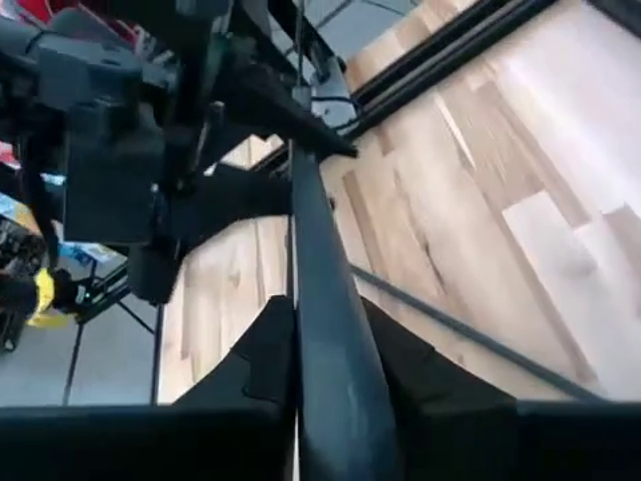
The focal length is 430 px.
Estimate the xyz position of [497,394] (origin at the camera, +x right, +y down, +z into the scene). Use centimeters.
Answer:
(2.5, 2.2, 6.3)

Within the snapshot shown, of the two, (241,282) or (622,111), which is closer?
(622,111)

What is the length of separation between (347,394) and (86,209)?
0.473ft

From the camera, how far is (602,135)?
0.43m

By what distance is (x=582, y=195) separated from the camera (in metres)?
0.41

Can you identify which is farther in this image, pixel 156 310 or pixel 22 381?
pixel 22 381

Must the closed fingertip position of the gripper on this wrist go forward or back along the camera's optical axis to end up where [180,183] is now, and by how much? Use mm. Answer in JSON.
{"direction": "forward", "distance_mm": 93}

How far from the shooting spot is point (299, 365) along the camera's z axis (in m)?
0.07

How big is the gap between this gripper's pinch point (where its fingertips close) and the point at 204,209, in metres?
0.13

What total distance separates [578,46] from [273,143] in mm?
448

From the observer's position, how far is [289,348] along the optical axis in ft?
0.24

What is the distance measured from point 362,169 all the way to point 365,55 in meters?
0.24

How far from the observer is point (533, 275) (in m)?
0.41

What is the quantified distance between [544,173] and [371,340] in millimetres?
433

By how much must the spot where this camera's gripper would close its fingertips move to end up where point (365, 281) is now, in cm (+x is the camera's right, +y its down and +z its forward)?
(5.1, 2.9, 40.2)

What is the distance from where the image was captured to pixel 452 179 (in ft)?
1.67

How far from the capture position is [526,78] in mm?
511

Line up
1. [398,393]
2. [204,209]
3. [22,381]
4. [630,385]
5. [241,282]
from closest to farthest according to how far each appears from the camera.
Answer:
[398,393] < [204,209] < [630,385] < [241,282] < [22,381]

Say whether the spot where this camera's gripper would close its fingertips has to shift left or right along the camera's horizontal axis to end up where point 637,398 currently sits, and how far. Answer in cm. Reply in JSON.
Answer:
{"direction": "right", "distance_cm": 22.3}

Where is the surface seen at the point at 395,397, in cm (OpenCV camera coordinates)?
(1.1, 2.4, 6.7)

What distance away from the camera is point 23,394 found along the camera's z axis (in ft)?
8.20

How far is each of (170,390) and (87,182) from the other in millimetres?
544

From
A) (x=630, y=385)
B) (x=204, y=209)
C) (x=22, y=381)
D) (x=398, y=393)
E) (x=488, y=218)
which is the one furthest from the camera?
(x=22, y=381)

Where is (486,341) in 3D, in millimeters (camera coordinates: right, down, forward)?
(147, 90, 401)

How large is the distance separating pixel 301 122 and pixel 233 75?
0.04m

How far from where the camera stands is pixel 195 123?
0.19 m
